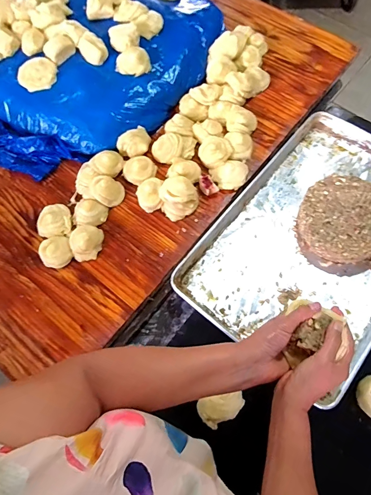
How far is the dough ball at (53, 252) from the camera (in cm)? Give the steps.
Edges: (38, 253), (72, 253)
True span ≈ 7.7 cm
Span in the image = 72 − 38 = 34 px
Focal length ≈ 320 px
Depth = focal length × true span ÷ span in the image = 320 × 7.7 ÷ 34 = 72.5 cm
